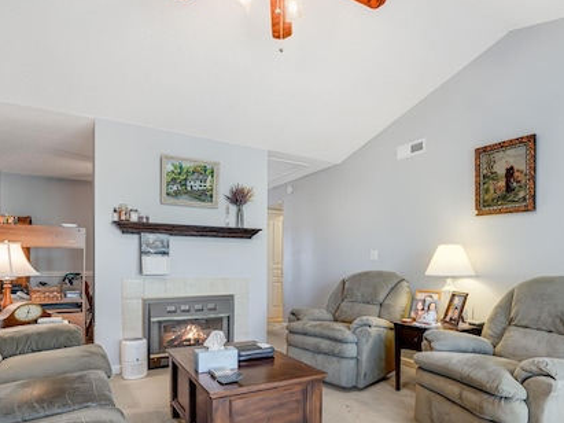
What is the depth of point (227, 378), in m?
2.148
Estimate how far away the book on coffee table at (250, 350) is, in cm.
264.3
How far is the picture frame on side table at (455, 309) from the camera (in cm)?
344.3
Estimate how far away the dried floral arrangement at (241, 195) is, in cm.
454.7
